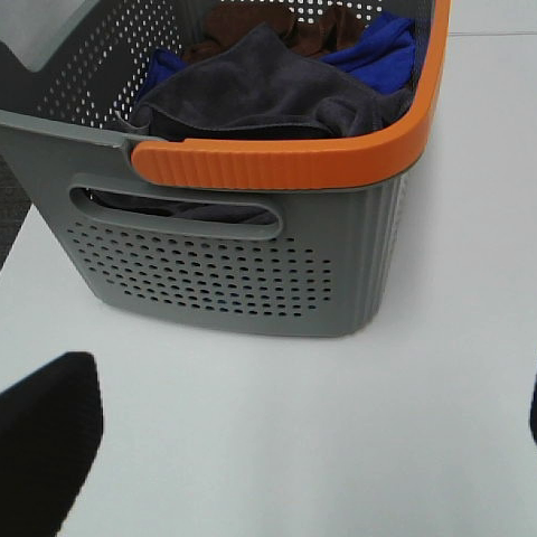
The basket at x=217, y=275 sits 9.4 inches from the gripper's fingertips.
